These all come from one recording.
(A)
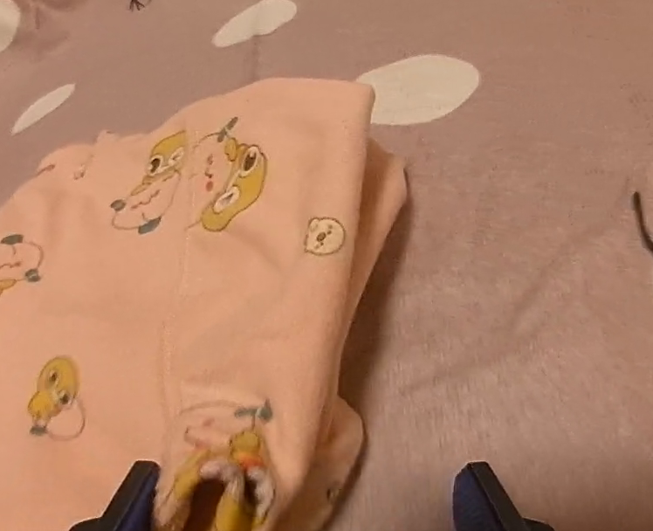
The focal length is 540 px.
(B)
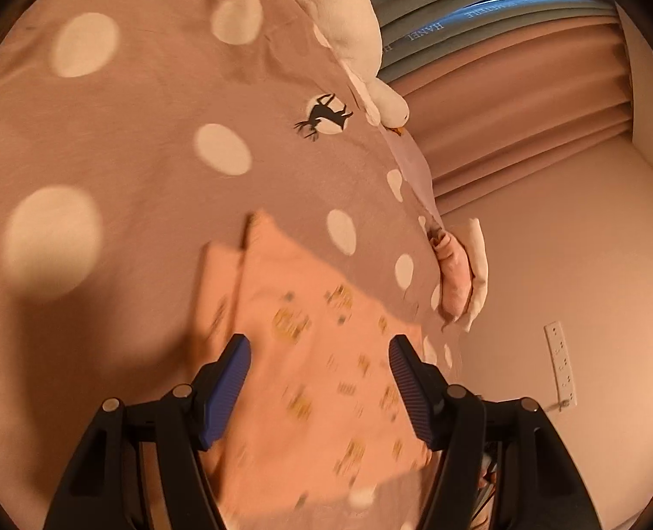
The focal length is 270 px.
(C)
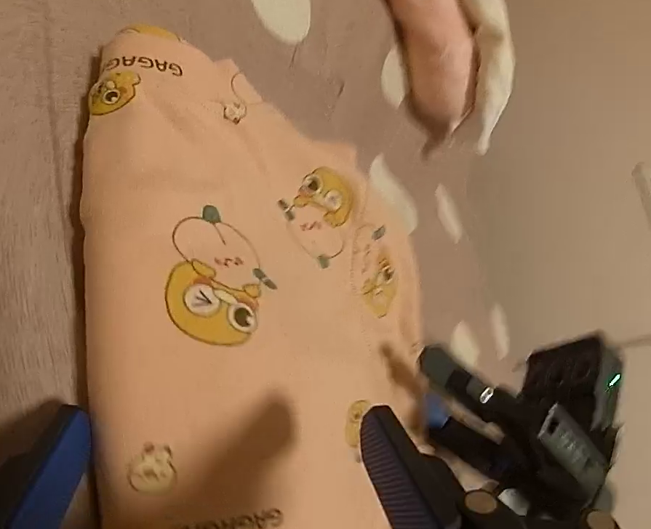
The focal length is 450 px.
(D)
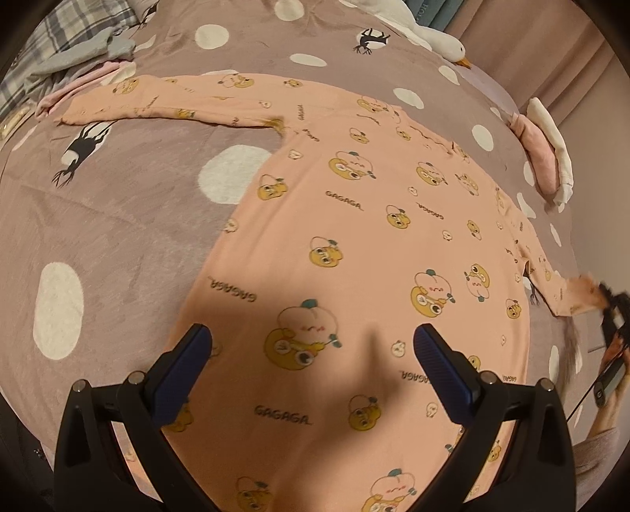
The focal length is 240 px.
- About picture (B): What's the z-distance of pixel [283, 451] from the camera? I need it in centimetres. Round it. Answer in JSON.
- {"estimate_cm": 16}
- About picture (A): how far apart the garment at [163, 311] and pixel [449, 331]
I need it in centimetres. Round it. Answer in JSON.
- {"estimate_cm": 8}
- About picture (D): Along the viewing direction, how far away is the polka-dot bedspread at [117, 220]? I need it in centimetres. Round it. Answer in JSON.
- {"estimate_cm": 13}
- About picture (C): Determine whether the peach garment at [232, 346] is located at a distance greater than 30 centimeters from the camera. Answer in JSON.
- {"estimate": false}
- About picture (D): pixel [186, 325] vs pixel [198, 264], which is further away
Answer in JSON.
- {"estimate": "pixel [198, 264]"}
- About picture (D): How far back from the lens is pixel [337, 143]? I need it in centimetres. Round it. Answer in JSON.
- {"estimate_cm": 22}
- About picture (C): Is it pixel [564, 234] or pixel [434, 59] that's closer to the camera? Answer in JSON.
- {"estimate": "pixel [434, 59]"}
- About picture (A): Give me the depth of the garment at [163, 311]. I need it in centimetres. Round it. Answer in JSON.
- {"estimate_cm": 15}
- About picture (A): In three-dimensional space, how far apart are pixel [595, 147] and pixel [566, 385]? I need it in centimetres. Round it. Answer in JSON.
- {"estimate_cm": 11}
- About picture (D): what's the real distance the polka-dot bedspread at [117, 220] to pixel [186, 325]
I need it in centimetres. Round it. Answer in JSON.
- {"estimate_cm": 10}
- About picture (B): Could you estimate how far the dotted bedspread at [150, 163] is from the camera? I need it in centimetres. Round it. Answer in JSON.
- {"estimate_cm": 16}
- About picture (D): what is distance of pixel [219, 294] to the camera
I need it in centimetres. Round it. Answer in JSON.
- {"estimate_cm": 13}
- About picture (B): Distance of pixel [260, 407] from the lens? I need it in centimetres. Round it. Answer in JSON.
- {"estimate_cm": 16}
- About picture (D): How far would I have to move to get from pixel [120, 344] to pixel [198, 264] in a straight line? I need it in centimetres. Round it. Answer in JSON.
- {"estimate_cm": 7}
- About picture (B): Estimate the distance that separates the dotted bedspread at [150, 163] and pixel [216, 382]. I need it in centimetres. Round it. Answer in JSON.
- {"estimate_cm": 17}
